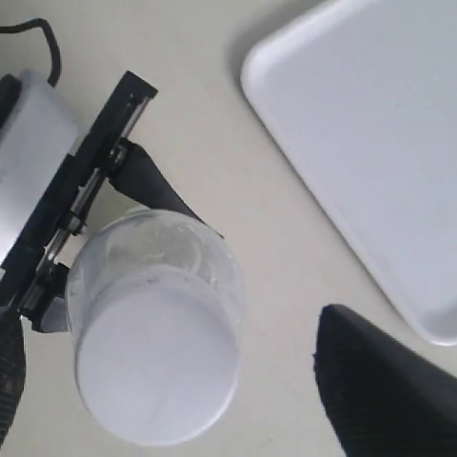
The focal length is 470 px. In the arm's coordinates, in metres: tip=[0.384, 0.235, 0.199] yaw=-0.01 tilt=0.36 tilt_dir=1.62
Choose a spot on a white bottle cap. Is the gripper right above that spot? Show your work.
White bottle cap: pixel (156, 364)
Spot straight below the gripper: (173, 340)
Offset right in the picture: about -0.004 m
Offset up in the picture: about -0.003 m
Picture right, in the arm's axes = (cos(yaw), sin(yaw)) = (cos(-0.01), sin(-0.01)) = (1.000, -0.010)
Picture up, in the arm's axes = (-sin(yaw), cos(yaw)) = (0.010, 1.000)
Move = offset right * picture right + offset up * picture up = -0.004 * (1.000, -0.010) + (-0.003) * (0.010, 1.000) = (-0.004, -0.003) m
Goal = tip + move = (0.384, 0.235) + (-0.004, -0.003) = (0.380, 0.232) m
Distance to move = sqrt((-0.004)^2 + (-0.003)^2) = 0.005 m
Lined up (within 0.02 m)? 0.005 < 0.02, so yes
